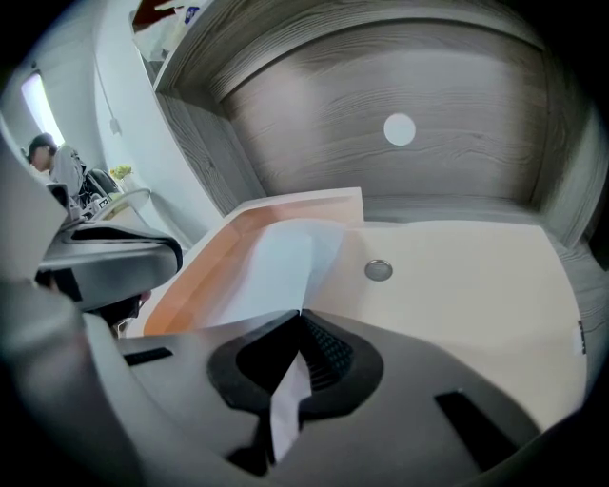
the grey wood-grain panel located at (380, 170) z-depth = 0.216 m.
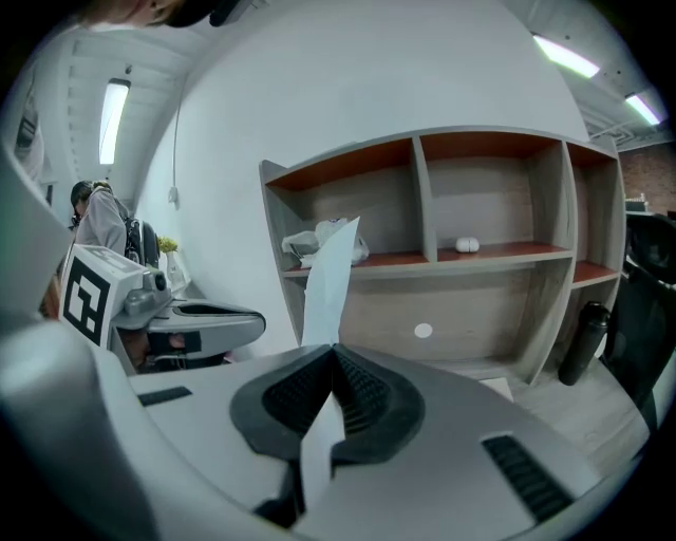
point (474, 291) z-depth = 0.321 m.
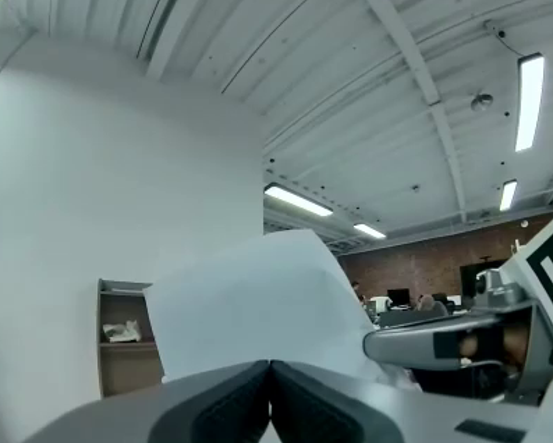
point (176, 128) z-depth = 1.298 m.
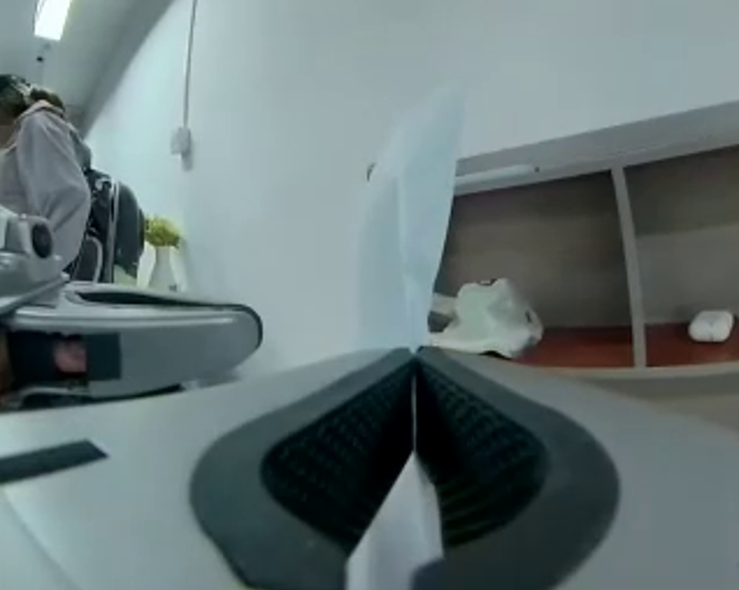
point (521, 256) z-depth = 0.486 m.
